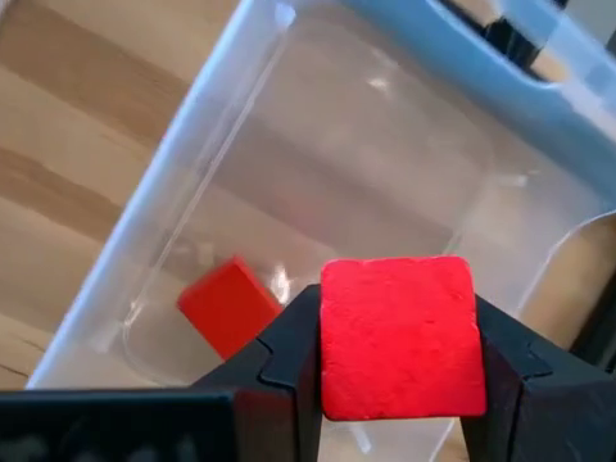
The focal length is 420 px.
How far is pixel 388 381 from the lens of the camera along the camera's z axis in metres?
0.075

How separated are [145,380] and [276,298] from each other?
7.0 centimetres

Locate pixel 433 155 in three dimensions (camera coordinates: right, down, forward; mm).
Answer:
(62, -37, 201)

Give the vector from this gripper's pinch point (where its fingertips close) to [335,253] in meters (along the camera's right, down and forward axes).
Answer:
(-0.006, -0.008, 0.093)

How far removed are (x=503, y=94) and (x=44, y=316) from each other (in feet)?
0.719

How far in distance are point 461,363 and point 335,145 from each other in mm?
134

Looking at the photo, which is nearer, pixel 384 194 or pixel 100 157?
pixel 100 157

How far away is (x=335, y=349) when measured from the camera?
78 mm

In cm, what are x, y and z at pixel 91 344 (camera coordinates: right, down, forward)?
(-9.4, 5.0, 19.0)

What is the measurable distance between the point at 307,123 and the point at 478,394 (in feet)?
0.464

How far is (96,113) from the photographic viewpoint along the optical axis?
17.4 centimetres

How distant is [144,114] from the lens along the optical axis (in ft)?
0.579

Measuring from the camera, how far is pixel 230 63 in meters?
0.178

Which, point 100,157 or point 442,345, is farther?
point 100,157

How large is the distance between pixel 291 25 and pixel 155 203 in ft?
0.315

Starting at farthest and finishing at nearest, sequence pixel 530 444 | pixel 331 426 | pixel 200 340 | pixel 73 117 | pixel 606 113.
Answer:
pixel 331 426 → pixel 200 340 → pixel 73 117 → pixel 606 113 → pixel 530 444

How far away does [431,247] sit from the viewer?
8.25 inches

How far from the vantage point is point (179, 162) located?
0.181 m

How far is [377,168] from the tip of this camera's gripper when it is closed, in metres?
0.103

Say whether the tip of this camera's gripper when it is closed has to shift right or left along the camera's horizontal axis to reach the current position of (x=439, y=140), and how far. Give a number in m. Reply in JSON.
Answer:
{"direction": "right", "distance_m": 0.045}

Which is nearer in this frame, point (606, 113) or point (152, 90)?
point (606, 113)

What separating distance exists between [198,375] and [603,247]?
23.5 centimetres

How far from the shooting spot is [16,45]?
0.540ft

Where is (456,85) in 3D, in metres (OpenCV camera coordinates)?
(0.071, -0.070, 0.194)

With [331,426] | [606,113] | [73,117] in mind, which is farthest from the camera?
[331,426]

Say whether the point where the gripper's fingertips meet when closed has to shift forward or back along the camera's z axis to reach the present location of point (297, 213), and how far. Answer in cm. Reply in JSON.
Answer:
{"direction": "forward", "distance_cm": 8.7}

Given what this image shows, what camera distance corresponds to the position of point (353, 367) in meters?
0.077
